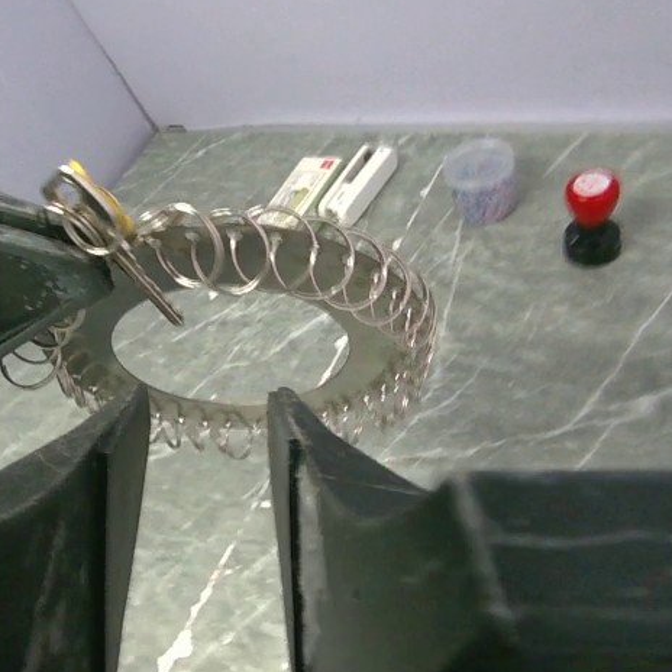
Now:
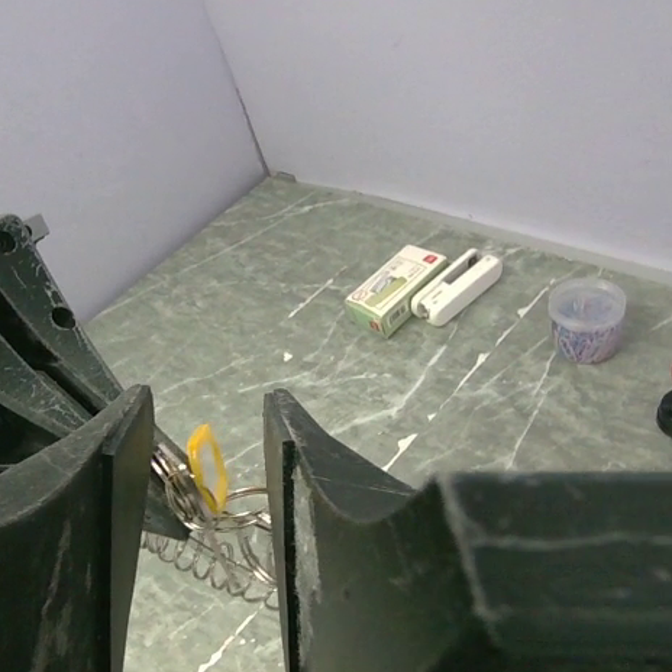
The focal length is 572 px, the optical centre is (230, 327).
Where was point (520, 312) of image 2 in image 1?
[422, 192]
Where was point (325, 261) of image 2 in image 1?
[229, 196]
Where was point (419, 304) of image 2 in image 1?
[326, 210]
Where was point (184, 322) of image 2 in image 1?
hidden
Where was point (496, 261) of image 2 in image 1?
[389, 151]
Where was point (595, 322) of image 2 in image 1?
[490, 178]
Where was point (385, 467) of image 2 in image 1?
[328, 369]
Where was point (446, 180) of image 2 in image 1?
[327, 88]
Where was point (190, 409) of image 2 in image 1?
[129, 370]
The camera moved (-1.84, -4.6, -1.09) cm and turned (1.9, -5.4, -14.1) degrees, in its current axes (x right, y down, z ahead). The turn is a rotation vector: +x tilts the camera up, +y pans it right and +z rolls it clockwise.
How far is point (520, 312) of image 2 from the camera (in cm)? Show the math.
Match in image 1: (422, 192)
Lens distortion: small
With the camera's turn undone = (422, 192) rotated by (-1.9, 5.4, 14.1) degrees = (508, 266)
Shift in y = 266 - 312 = -46 px
Pixels from centre = 266 - 327 = -61 px
Depth = (focal length * move down - pixels from centre * move ahead) / shift = (572 * (-4.6) - (-61) * (-1.09)) / (-46) = (-2631.2 - 66.49) / (-46) = -2697.69 / (-46) = 58.6 cm
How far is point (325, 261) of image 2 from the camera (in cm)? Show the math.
Match in image 1: (229, 196)
Lens distortion: small
With the camera's turn undone = (229, 196) rotated by (-1.9, 5.4, 14.1) degrees = (312, 225)
Shift in y = 225 - 261 = -36 px
Pixels from centre = 225 - 327 = -102 px
Depth = (focal length * move down - pixels from centre * move ahead) / shift = (572 * (-4.6) - (-102) * (-1.09)) / (-36) = (-2631.2 - 111.18) / (-36) = -2742.38 / (-36) = 76.2 cm
